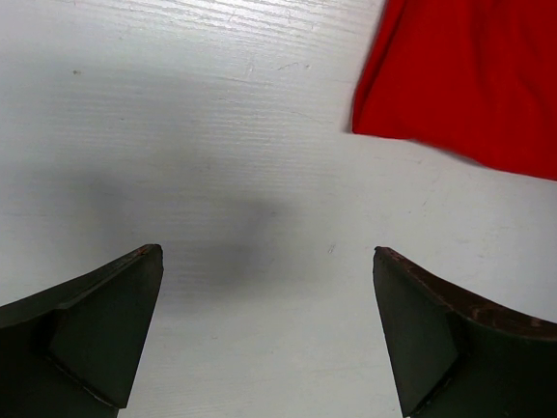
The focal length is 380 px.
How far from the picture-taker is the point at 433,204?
252 millimetres

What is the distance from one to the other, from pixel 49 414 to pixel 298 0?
0.614ft

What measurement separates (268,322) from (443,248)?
0.135 m

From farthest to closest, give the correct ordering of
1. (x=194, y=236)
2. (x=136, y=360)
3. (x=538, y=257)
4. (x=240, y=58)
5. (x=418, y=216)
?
(x=538, y=257), (x=418, y=216), (x=194, y=236), (x=240, y=58), (x=136, y=360)

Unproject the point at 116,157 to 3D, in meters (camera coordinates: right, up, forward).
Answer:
(-0.083, 0.026, 0.193)

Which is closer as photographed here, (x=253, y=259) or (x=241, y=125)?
(x=241, y=125)

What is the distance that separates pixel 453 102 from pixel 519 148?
64mm

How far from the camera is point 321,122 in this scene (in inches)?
8.29

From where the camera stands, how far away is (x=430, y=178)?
243mm

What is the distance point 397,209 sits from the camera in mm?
247

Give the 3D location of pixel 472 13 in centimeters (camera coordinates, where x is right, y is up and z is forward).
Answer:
(10.4, 10.5, 20.2)

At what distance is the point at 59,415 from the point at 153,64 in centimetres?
15.0

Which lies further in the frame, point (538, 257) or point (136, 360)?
point (538, 257)

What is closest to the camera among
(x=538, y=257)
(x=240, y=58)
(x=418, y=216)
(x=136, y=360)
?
(x=136, y=360)

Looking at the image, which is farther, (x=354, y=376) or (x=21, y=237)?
(x=354, y=376)

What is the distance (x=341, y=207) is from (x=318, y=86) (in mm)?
75

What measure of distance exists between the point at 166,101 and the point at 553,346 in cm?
18.0

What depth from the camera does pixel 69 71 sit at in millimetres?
172

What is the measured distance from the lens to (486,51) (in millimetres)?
212

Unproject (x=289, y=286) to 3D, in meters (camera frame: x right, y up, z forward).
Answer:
(0.007, -0.051, 0.252)

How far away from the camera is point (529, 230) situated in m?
0.283

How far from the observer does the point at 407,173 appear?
0.778 ft

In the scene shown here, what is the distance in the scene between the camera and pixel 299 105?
8.02 inches
